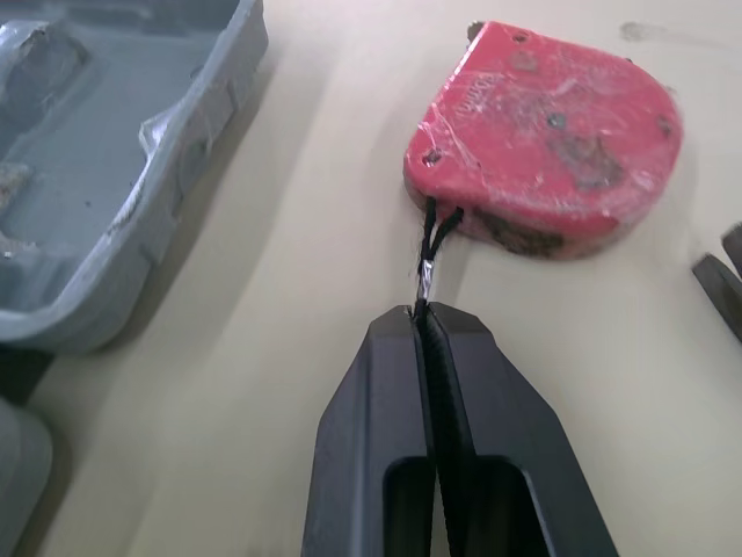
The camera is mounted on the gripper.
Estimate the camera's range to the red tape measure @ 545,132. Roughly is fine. 4 inches
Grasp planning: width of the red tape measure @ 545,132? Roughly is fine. 2 inches
